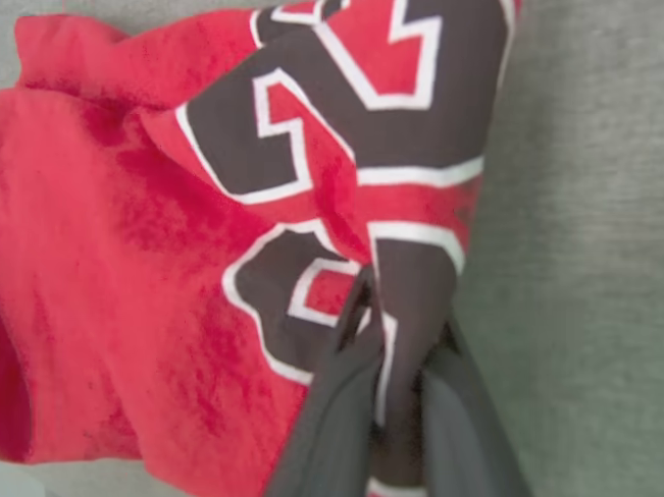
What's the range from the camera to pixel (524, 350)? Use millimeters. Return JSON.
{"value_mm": 111}
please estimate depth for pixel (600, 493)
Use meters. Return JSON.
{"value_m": 0.105}
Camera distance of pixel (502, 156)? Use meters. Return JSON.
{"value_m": 0.108}
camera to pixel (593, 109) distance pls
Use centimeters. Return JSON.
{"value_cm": 9.6}
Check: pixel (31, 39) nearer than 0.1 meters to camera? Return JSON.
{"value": false}
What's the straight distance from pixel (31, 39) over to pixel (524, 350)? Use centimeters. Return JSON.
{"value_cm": 21.2}
